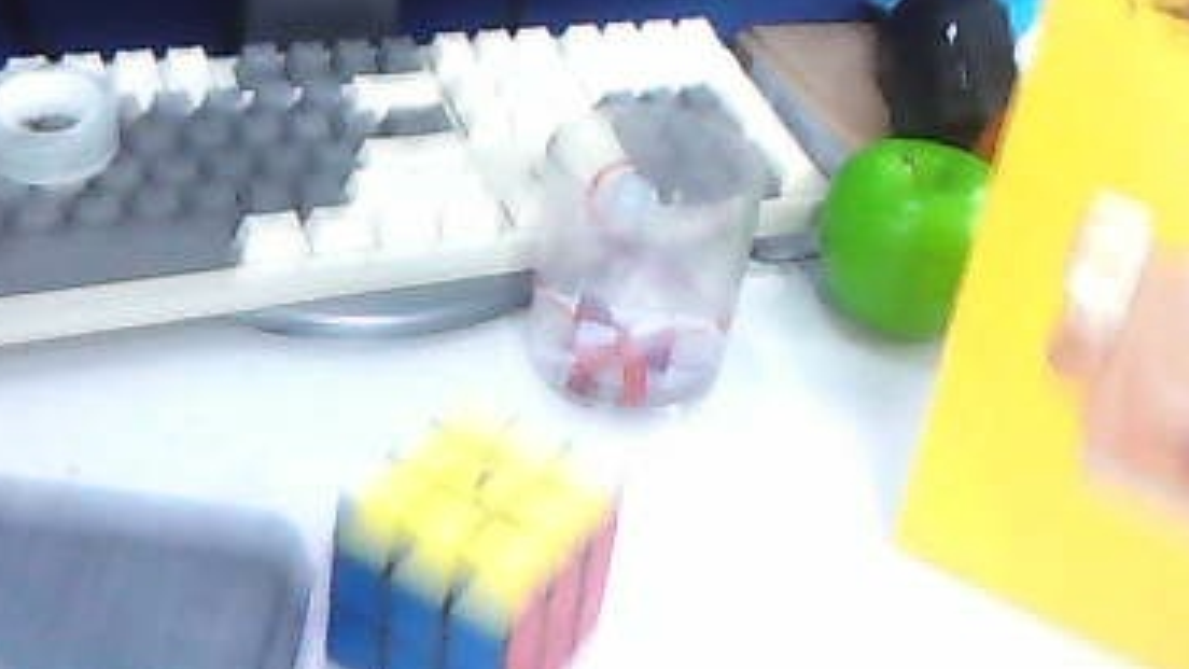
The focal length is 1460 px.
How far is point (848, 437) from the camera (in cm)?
54.1
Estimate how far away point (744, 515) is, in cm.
49.5
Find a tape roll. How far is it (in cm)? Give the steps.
Position in the image: (53, 117)
Opposite edges: (46, 66), (46, 192)
Size in pixels = 192 - 66 = 126 px
Physical size ≈ 4.7 cm
Depth = focal length × physical size / size in pixels = 1460 × 4.7 / 126 = 54.5 cm
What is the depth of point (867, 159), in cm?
59.9
